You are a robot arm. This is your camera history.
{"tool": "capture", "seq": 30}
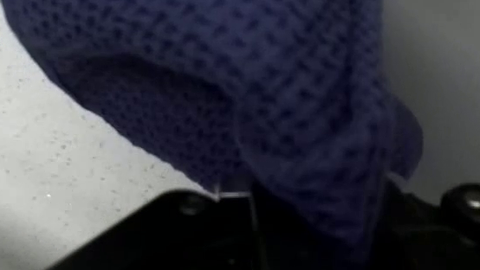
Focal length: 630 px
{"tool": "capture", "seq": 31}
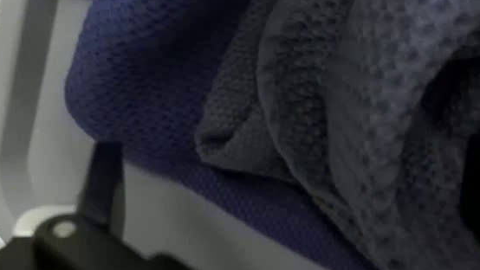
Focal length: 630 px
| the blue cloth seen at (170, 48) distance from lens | 0.216 meters |
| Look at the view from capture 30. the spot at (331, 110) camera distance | 0.117 meters |
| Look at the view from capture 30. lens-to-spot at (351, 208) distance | 0.117 meters |
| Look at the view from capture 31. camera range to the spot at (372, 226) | 0.153 meters |
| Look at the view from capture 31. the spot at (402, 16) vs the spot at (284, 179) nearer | the spot at (402, 16) |
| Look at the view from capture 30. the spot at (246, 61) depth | 0.109 meters |
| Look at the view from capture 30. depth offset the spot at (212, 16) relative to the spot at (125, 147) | -0.267 meters |
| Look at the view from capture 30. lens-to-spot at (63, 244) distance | 0.414 meters |
